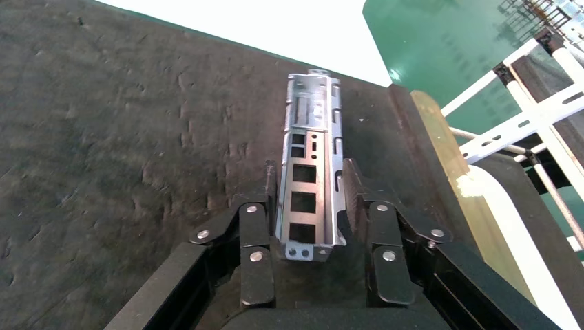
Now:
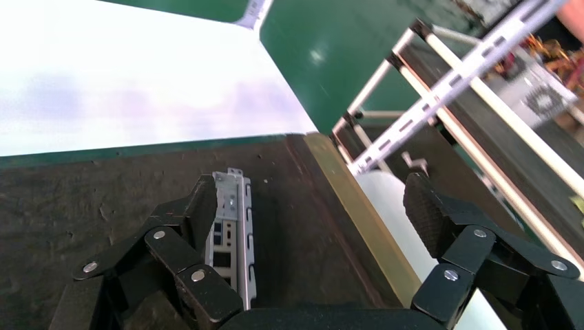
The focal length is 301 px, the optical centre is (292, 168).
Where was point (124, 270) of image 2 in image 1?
on the gripper
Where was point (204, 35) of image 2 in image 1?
out of view
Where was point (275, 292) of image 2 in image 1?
[352, 238]
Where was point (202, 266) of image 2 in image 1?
on the gripper
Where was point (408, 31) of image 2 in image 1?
[529, 43]
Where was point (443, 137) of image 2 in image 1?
[530, 179]
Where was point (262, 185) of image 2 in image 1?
[356, 122]
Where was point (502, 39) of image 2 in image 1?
out of view
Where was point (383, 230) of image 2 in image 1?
[491, 221]
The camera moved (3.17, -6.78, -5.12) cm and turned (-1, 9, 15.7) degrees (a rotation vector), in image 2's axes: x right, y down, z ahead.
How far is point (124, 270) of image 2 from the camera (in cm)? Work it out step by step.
In image 1: it moves with the camera, so can't triangulate
Depth by eye ≈ 9.6 cm
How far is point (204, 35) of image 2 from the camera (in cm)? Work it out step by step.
In image 1: out of view, so can't triangulate
Depth by eye ≈ 59.6 cm
